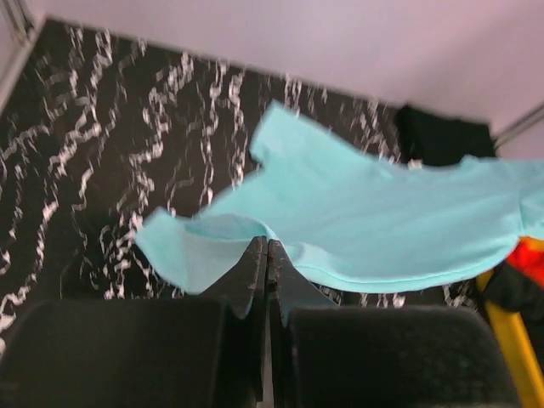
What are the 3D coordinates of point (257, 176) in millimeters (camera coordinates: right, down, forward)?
(-30, -56, 609)

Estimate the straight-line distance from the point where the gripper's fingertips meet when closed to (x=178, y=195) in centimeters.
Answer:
44.2

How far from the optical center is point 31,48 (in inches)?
23.46

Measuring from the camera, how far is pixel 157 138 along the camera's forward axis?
59.6cm

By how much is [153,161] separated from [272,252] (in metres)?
0.500

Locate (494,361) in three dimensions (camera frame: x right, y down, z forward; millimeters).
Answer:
(21, 15, 31)

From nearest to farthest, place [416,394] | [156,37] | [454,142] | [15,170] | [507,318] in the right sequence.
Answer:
[416,394] < [15,170] < [507,318] < [156,37] < [454,142]

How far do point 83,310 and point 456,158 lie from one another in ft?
2.942

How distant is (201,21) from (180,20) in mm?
42

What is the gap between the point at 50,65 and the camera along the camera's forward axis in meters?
0.592

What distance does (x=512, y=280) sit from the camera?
1.983 ft

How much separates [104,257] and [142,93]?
0.324m

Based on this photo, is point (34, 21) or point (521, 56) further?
point (521, 56)

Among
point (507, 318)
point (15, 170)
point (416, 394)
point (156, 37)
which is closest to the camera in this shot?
point (416, 394)

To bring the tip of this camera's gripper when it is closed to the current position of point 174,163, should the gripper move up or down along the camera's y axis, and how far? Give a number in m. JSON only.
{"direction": "up", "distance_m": 0.096}

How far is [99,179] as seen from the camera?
0.530m

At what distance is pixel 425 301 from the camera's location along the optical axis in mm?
619

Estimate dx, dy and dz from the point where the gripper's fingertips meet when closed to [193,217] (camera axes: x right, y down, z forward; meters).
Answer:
(-0.131, -0.003, 0.403)

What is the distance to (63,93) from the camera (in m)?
0.576

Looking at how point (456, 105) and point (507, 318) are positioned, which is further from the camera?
point (456, 105)

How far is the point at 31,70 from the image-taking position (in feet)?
1.888

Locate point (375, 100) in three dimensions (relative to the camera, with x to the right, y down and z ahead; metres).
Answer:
(0.257, -0.268, 0.832)

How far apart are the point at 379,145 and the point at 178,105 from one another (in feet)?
1.484

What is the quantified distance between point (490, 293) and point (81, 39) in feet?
3.021

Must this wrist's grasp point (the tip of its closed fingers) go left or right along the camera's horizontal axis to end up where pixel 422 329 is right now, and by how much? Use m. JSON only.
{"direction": "right", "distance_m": 0.017}

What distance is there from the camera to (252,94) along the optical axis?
71.2 cm
